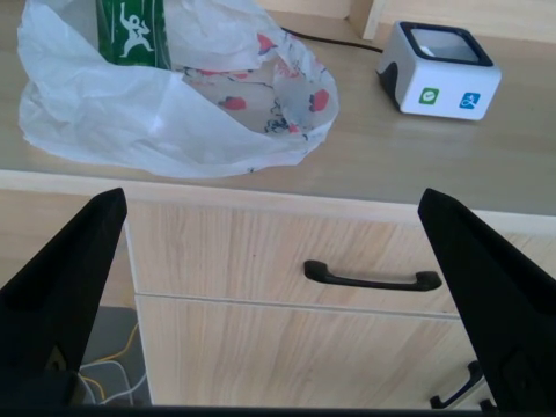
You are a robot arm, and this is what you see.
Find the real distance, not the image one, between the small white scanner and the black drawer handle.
approx. 225mm
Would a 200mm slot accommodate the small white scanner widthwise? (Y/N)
Y
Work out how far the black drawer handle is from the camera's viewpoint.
approx. 336mm
